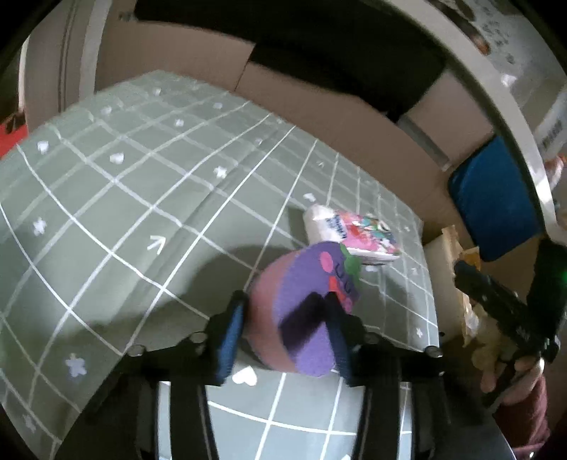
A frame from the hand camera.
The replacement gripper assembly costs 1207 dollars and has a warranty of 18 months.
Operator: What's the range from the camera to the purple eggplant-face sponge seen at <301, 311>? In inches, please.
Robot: 4.2
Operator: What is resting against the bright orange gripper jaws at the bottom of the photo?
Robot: The gripper jaws are black, not orange.
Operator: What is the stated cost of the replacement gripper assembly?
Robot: 1207 dollars
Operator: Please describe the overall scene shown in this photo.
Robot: A rounded purple object and a pink and white packet lie on a grey-green surface with white crossing lines and small white shapes. Black gripper jaws extend into view from the bottom edge. At the right, a hand is near another black device, with a dark blue item and brownish surroundings beyond.
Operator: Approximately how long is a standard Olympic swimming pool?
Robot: A standard Olympic swimming pool is 50 metres long.
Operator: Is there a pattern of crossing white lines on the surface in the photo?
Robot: Yes, there is.
